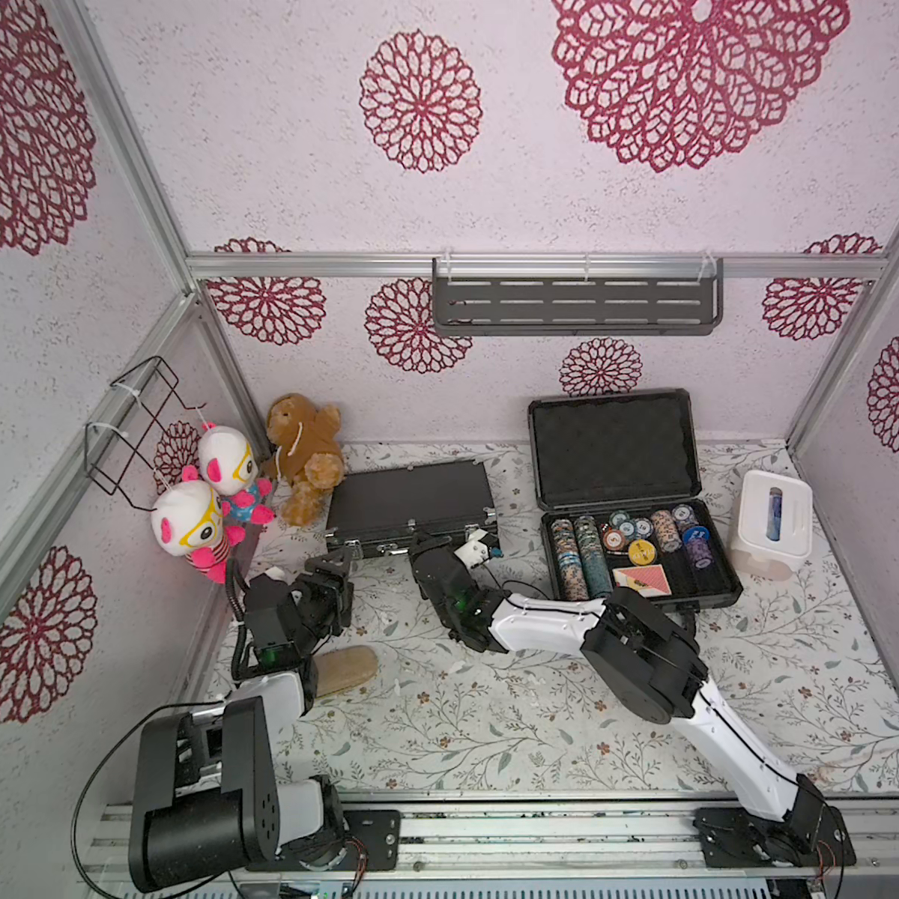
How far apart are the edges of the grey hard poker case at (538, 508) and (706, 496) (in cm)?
33.4
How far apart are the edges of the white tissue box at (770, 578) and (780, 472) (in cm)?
21.2
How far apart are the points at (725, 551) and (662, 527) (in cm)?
11.8
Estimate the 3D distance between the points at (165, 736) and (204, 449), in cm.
63.8
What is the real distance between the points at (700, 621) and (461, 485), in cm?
50.5
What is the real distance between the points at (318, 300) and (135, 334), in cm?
29.9
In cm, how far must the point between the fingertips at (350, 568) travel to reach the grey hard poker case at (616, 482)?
52.3
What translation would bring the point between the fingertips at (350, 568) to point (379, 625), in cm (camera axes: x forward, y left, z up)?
6.3, -3.3, -10.5
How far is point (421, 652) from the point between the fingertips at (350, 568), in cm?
18.5
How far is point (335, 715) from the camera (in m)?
0.867
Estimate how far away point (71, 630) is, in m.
0.727
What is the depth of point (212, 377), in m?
1.089
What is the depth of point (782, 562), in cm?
96.7
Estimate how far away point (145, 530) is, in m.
0.857
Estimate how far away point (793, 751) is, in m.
0.833
